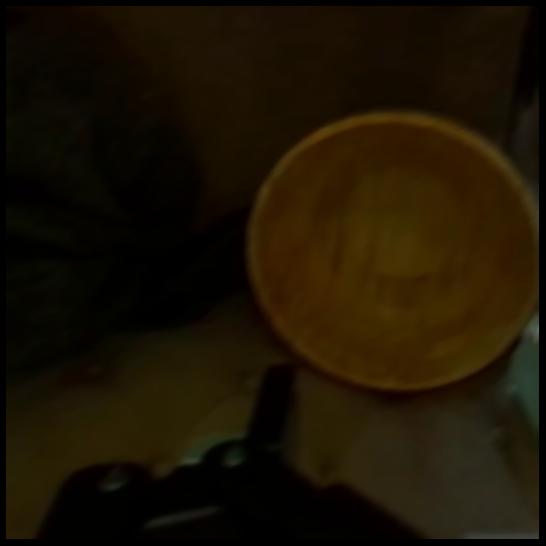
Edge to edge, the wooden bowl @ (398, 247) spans 27.3 centimetres.
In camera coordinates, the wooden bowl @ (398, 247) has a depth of 74.3 centimetres.
